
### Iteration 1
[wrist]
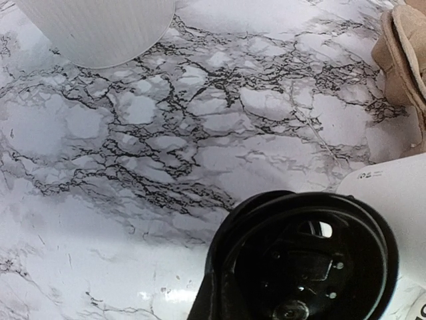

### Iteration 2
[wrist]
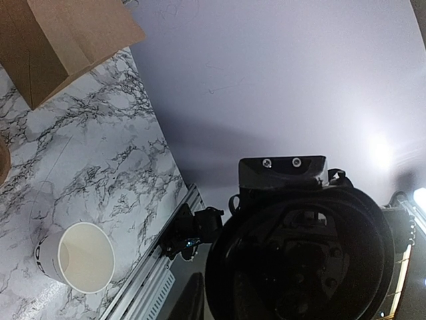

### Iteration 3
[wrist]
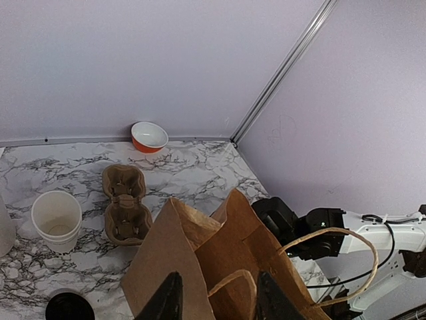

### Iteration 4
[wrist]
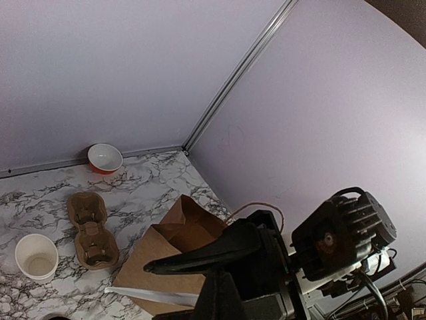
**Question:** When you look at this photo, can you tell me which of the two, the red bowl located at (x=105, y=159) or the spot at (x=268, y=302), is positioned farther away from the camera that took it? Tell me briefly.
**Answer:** The red bowl located at (x=105, y=159) is the farther one.

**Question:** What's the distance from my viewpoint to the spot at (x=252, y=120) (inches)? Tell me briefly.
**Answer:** Roughly 33.7 in from the viewpoint.

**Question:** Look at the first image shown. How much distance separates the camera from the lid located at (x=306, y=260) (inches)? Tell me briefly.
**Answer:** Close to 3.8 in.

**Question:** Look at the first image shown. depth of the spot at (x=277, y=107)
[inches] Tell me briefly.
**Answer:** I'd say 6.2 in.

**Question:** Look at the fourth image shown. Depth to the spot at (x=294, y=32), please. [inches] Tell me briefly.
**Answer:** It's roughly 27.2 in from the lens.

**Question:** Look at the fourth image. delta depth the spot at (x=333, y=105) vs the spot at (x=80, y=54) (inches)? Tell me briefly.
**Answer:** Just about 9.8 in.

